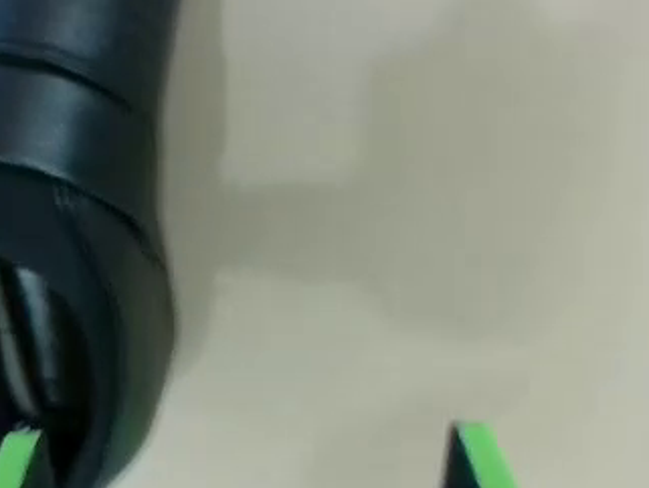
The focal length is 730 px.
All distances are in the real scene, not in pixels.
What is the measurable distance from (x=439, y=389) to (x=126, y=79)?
0.542 ft

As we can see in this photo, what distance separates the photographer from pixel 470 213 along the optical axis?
0.239 meters

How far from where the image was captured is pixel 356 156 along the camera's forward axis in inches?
9.19

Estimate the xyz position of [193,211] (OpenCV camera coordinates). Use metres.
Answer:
(-0.044, -0.011, 0.245)

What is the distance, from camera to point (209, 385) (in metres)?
0.275

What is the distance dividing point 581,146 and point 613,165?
0.53 inches

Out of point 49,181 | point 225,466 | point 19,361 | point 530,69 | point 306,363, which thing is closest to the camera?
point 49,181

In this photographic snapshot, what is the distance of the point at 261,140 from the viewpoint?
0.764 ft

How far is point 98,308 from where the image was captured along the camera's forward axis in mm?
162

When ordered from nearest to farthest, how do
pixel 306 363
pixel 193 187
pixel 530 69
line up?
pixel 530 69 < pixel 193 187 < pixel 306 363

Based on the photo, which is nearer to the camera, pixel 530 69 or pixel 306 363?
pixel 530 69

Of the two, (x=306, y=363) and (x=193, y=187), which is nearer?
(x=193, y=187)

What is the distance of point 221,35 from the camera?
0.219 m

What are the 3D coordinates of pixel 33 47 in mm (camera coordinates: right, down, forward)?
(-64, -44, 150)

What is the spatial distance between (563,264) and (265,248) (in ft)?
0.337

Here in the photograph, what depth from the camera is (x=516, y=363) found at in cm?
26.3

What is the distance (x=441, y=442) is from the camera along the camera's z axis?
11.02 inches

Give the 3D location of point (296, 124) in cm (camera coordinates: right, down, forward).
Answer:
(-0.9, -3.8, 23.0)

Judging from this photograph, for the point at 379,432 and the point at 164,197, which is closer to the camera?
the point at 164,197

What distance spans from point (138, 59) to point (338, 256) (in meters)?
0.105

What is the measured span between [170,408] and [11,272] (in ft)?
0.388

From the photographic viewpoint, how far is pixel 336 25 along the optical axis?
0.709ft

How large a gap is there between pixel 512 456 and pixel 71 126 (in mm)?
215
